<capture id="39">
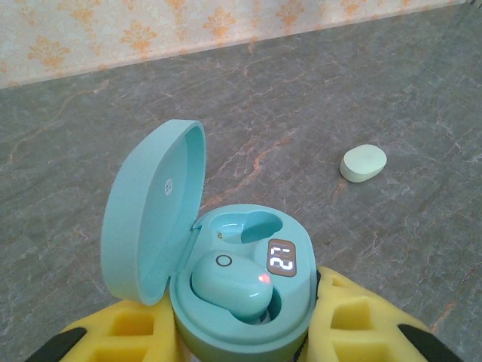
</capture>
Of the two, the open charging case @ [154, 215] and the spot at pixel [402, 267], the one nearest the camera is the open charging case @ [154, 215].
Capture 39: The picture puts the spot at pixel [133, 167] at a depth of 6.2cm.
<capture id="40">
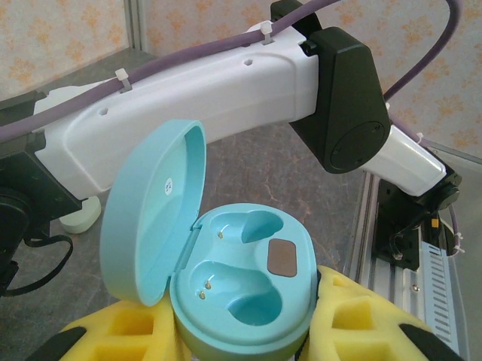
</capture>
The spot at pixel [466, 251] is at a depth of 49.6cm.
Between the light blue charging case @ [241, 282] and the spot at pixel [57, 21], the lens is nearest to the light blue charging case @ [241, 282].
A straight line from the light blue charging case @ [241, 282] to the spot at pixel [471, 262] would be 56.5cm long.
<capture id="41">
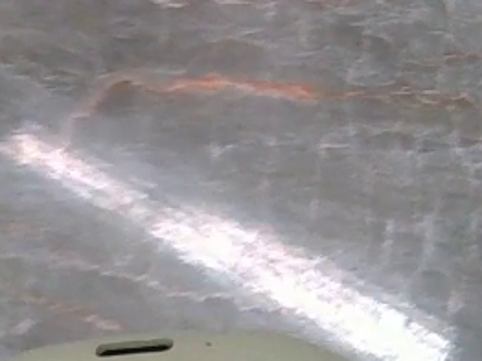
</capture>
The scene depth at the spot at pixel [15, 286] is 30.4cm.
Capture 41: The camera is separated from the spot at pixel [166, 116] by 26.9cm.
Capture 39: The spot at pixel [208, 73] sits 50.2cm from the camera.
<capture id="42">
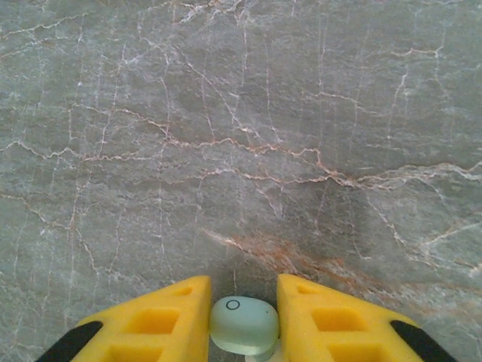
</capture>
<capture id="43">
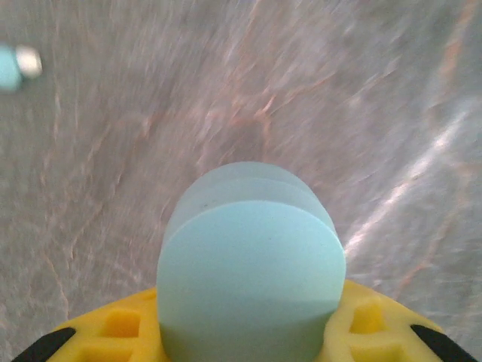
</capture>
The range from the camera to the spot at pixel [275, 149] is 17.0cm.
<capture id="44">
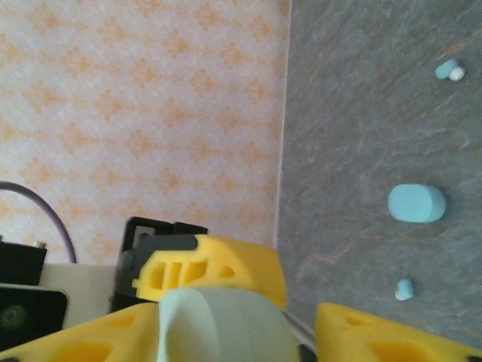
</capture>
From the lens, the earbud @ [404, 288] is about 38.2cm away.
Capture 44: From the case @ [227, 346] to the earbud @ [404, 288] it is 36.8cm.
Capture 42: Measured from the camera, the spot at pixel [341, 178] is 9.3cm away.
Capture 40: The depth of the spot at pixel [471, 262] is 48.2cm.
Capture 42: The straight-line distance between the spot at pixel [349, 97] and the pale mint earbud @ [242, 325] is 7.7cm.
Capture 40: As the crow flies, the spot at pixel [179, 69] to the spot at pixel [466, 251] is 55.8cm.
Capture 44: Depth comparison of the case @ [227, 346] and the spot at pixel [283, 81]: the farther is the spot at pixel [283, 81].
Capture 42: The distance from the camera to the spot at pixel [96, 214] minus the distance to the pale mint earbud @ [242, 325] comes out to 3.0cm.
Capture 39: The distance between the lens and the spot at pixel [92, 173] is 37.9cm.
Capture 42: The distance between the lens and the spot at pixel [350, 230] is 9.1cm.
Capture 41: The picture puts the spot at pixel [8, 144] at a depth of 28.7cm.
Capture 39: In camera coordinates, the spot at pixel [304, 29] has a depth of 59.0cm.
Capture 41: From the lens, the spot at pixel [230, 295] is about 28.2cm away.
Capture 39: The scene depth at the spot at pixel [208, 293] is 7.1cm.
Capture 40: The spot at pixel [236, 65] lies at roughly 18.4cm from the camera.
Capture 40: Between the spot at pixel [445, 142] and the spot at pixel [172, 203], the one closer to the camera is the spot at pixel [172, 203].
